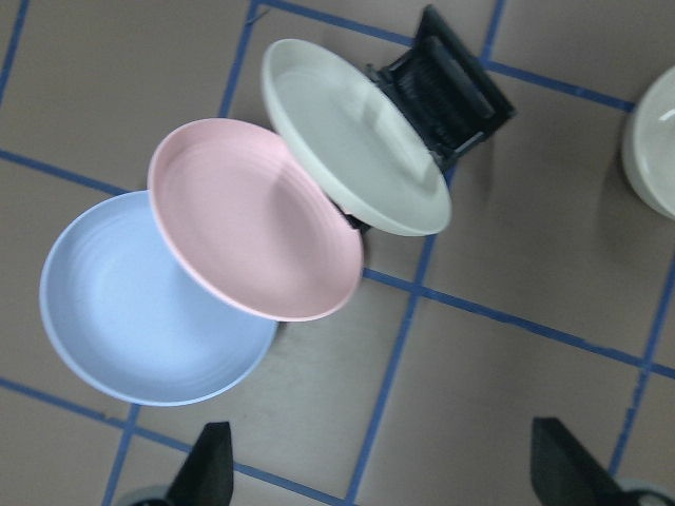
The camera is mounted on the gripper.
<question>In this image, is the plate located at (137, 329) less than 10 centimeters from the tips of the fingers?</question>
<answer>no</answer>
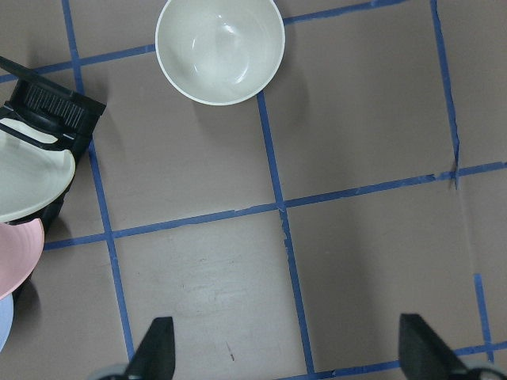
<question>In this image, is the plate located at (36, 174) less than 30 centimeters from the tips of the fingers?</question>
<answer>no</answer>
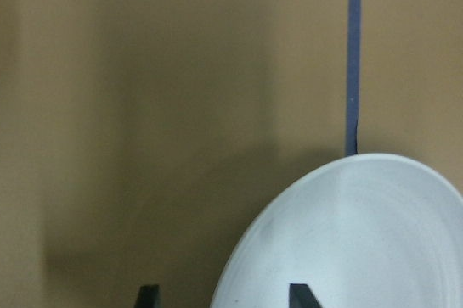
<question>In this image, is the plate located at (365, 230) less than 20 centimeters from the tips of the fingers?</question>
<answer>yes</answer>
